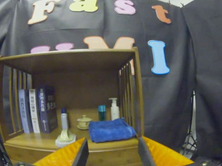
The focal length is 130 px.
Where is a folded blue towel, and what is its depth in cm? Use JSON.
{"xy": [111, 130], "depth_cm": 47.2}
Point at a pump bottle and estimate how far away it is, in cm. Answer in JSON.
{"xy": [114, 108], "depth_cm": 68.5}
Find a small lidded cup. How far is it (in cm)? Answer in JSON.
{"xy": [84, 122], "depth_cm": 62.4}
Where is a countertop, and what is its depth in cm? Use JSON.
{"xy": [35, 142], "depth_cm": 41.2}
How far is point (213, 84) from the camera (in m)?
0.809
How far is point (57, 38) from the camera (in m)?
0.809
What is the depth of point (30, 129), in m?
0.528
